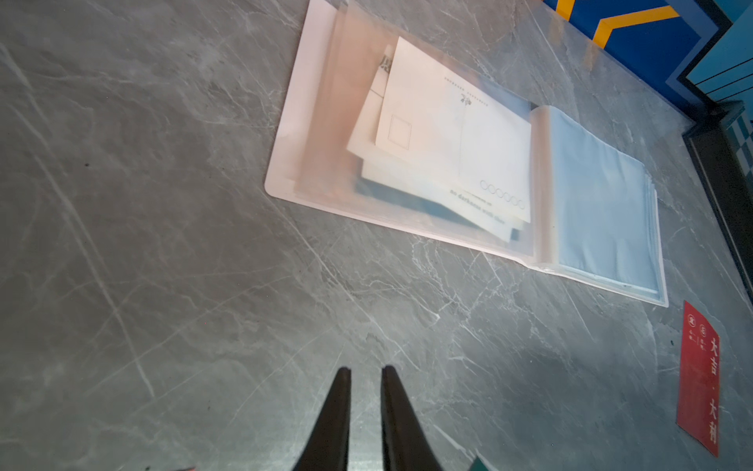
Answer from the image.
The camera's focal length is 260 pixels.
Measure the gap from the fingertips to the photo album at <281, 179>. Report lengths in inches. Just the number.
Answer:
4.6
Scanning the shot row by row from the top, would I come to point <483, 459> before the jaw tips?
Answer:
no
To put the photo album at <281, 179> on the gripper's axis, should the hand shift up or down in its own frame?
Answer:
up
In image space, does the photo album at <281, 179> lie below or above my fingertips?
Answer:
above
